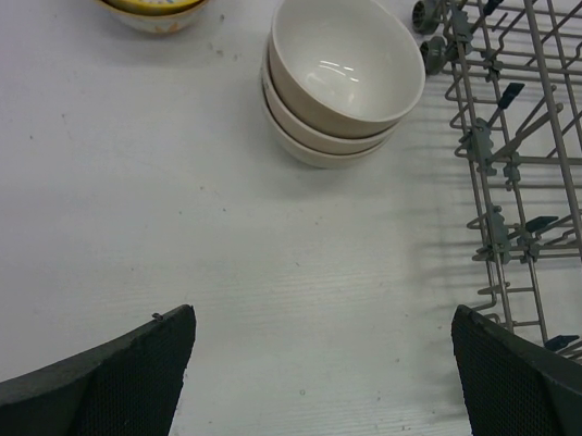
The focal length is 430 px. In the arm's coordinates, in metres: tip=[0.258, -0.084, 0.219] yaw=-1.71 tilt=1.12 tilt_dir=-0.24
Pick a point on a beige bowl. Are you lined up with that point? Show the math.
Beige bowl: pixel (169, 24)
Spot straight below the gripper: (271, 360)
Error right in the picture ≈ -0.100 m
Error up in the picture ≈ 0.263 m
Picture right, in the arm's axes = (cos(yaw), sin(yaw)) = (cos(-1.71), sin(-1.71)) = (-0.139, -0.990)
Picture up, in the arm's axes = (-sin(yaw), cos(yaw)) = (0.990, -0.139)
Move = error right * picture right + error up * picture up = -0.100 * (-0.139, -0.990) + 0.263 * (0.990, -0.139) = (0.274, 0.062) m
Goal = tip + move = (0.258, -0.084) + (0.274, 0.062) = (0.532, -0.022) m
Length of the move = sqrt(0.274^2 + 0.062^2) = 0.281 m
Lined up (within 0.02 m)? 0.281 >= 0.02, so no
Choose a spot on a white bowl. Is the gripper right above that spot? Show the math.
White bowl: pixel (309, 157)
Spot straight below the gripper: (271, 360)
Error right in the picture ≈ 0.019 m
Error up in the picture ≈ 0.156 m
Picture right, in the arm's axes = (cos(yaw), sin(yaw)) = (cos(-1.71), sin(-1.71)) = (-0.139, -0.990)
Picture up, in the arm's axes = (-sin(yaw), cos(yaw)) = (0.990, -0.139)
Move = error right * picture right + error up * picture up = 0.019 * (-0.139, -0.990) + 0.156 * (0.990, -0.139) = (0.152, -0.040) m
Goal = tip + move = (0.258, -0.084) + (0.152, -0.040) = (0.410, -0.124) m
Length of the move = sqrt(0.152^2 + (-0.040)^2) = 0.157 m
Lined up (within 0.02 m)? 0.157 >= 0.02, so no
